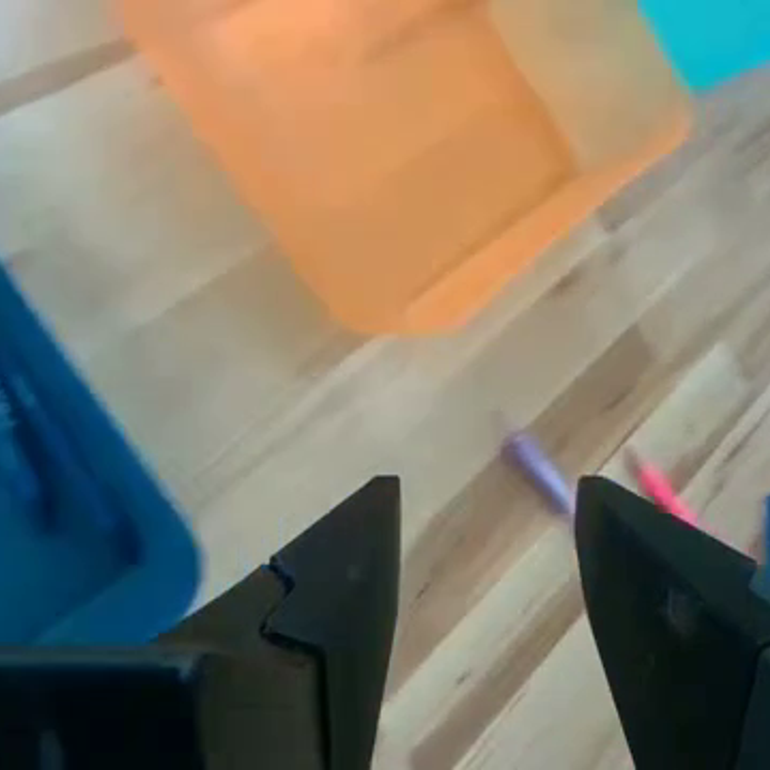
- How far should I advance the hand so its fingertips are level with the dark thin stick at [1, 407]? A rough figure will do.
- Looks like 12 cm.
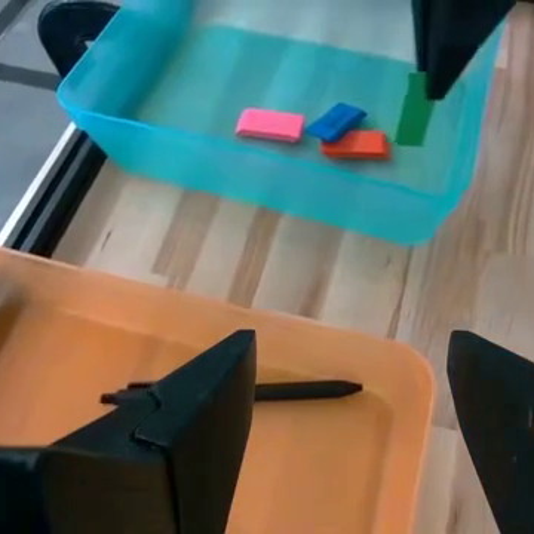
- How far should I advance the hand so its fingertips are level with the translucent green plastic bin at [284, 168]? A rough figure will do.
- Looks like 19 cm.
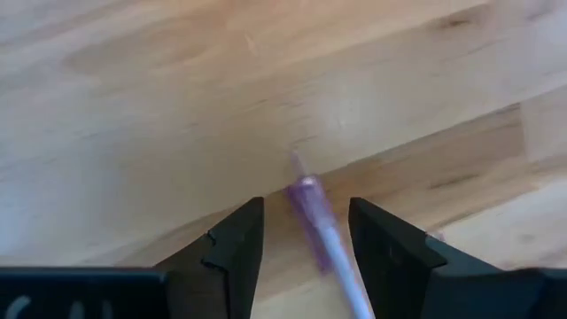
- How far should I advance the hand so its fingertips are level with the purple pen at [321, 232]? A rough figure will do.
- Looks like 1 cm.
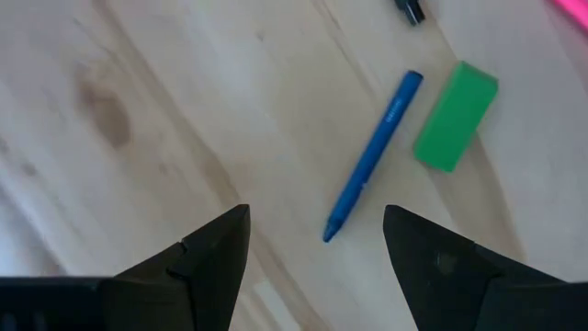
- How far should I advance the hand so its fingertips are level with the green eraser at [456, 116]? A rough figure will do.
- Looks like 4 cm.
